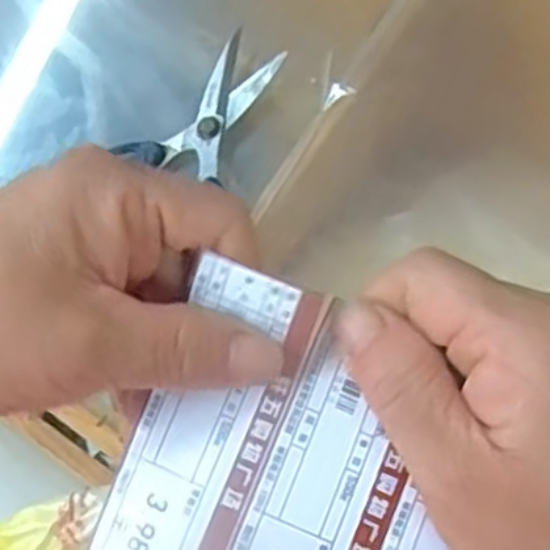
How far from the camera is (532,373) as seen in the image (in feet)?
0.72

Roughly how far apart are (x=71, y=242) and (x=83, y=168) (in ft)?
0.07

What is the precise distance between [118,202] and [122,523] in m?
0.09

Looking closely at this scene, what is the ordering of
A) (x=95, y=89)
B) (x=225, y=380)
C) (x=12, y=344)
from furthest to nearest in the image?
(x=95, y=89) → (x=225, y=380) → (x=12, y=344)

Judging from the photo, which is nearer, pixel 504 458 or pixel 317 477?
pixel 504 458

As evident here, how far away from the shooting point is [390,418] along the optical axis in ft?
0.76

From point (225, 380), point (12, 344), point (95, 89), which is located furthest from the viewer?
point (95, 89)

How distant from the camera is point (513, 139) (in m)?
0.69

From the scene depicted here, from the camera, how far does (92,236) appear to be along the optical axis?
0.731 feet

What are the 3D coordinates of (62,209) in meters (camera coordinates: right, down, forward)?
(-0.054, -0.017, 0.221)

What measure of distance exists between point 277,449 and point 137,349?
0.05 m

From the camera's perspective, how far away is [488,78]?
2.207 ft

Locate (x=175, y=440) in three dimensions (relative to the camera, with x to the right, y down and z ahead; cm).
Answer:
(-2.8, 4.6, 24.4)

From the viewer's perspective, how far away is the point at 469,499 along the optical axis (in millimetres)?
224

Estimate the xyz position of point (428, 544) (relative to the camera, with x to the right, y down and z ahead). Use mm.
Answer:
(42, 75, 247)

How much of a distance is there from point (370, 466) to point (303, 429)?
0.83 inches

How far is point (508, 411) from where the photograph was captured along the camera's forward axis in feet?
0.72

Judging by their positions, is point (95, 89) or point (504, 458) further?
point (95, 89)

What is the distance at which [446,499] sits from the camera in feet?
0.74

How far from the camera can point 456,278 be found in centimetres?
23.4

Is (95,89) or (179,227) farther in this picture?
(95,89)

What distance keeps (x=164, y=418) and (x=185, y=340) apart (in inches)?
1.18
